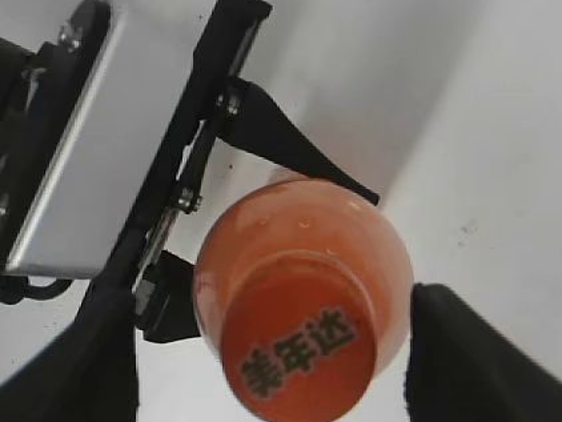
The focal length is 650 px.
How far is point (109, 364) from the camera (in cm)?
10.1
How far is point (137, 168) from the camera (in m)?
0.165
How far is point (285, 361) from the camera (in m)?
0.119
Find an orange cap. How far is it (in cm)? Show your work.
Location: (298, 348)
Opposite edges: (222, 355), (372, 327)
Span in the image = √((372 − 222)² + (355 − 327)²) = 153 px
Actual span ≈ 2.8 cm
Distance from the camera = focal length × actual span / span in the image = 650 × 2.8 / 153 = 11.9 cm
